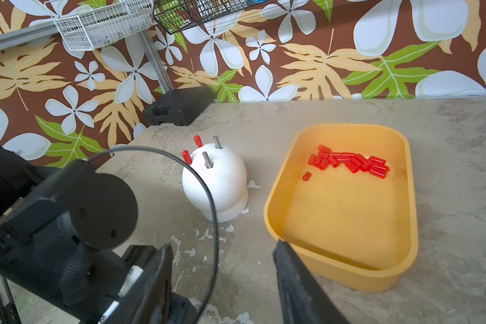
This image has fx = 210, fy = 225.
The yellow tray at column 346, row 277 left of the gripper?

No.

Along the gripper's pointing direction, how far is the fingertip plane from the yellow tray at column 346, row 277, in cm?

Approx. 7.8 centimeters.

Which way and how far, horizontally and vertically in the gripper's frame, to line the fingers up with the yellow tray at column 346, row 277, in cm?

Right by 13.2 centimeters, then down by 14.1 centimeters.

